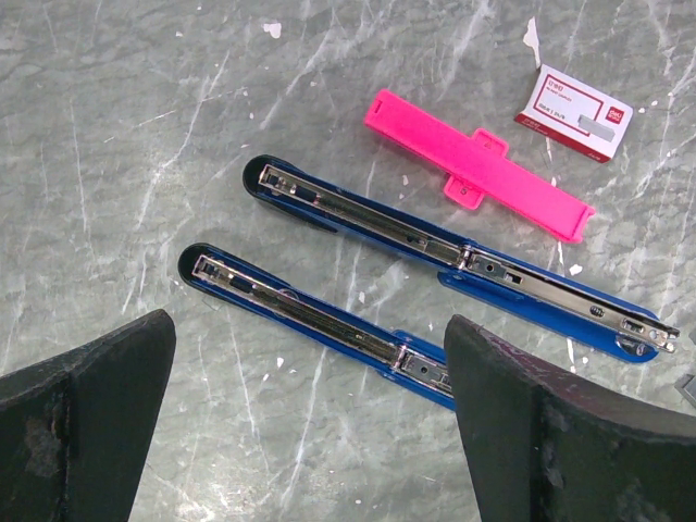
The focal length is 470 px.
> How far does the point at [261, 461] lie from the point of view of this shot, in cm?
29.4 centimetres.
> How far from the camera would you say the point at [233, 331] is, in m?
0.299 metres.
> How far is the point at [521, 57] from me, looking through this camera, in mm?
327 millimetres.
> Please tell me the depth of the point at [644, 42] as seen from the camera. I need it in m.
0.335 metres.
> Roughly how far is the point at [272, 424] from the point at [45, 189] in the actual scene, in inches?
8.4 inches.
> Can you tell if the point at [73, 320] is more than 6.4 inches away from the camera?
Yes.
